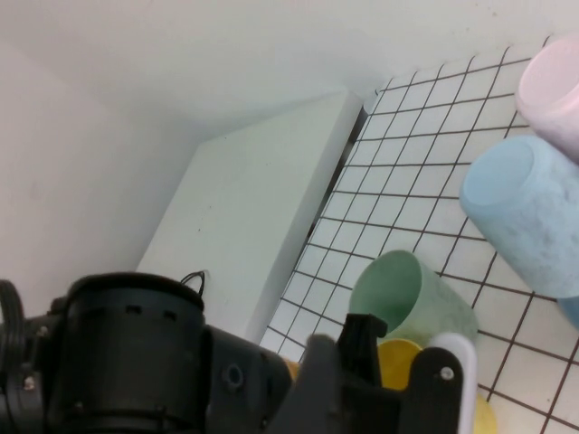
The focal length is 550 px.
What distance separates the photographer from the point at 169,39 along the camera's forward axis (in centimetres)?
86.9

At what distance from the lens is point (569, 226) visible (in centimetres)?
29.7

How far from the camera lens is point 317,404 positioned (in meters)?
0.09

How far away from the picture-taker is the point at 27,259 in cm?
121.5

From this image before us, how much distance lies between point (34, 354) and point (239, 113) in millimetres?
874

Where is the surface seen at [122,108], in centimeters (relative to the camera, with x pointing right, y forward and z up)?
(-37.2, 124.7, 27.3)

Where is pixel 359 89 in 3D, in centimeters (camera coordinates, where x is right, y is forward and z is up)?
(10.3, 78.9, 19.9)

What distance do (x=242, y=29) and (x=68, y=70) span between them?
1.825ft

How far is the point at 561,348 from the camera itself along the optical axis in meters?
0.39

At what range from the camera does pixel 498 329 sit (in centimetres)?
43.3

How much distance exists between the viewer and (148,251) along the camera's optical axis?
122.1 cm

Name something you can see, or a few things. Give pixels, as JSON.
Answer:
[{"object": "green cup", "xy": [412, 297]}]

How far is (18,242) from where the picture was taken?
1201 millimetres

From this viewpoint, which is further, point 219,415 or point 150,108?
point 150,108

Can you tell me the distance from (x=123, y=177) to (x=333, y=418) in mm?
1276

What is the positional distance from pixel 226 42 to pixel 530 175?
0.61 meters

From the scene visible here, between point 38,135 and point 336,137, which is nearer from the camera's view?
point 336,137

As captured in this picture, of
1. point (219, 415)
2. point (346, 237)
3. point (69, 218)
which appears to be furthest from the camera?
point (69, 218)
